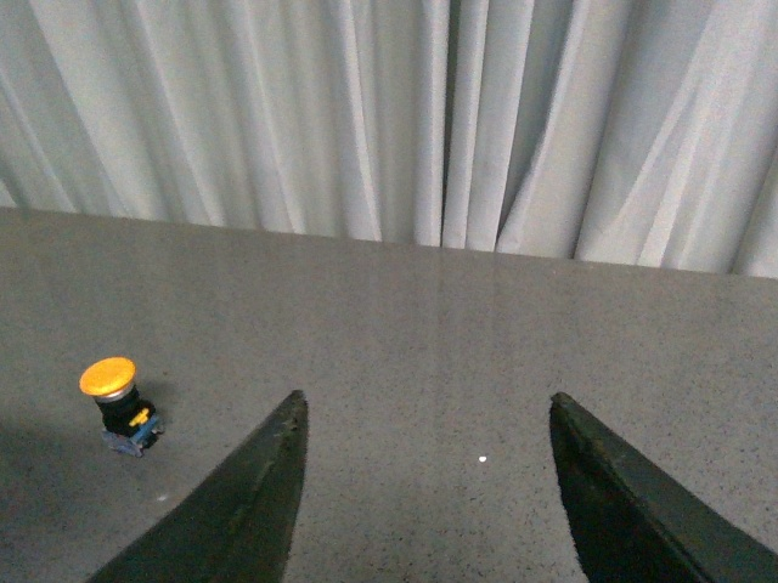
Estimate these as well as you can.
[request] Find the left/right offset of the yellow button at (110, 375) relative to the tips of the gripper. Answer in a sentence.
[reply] The side offset from the fingertips to the yellow button at (110, 375) works out to 21.5 cm to the left.
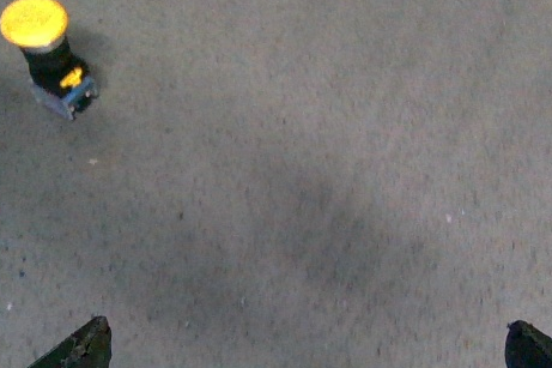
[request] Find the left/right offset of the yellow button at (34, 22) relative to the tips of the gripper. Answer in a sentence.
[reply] The side offset from the fingertips to the yellow button at (34, 22) works out to 14.6 cm to the left.
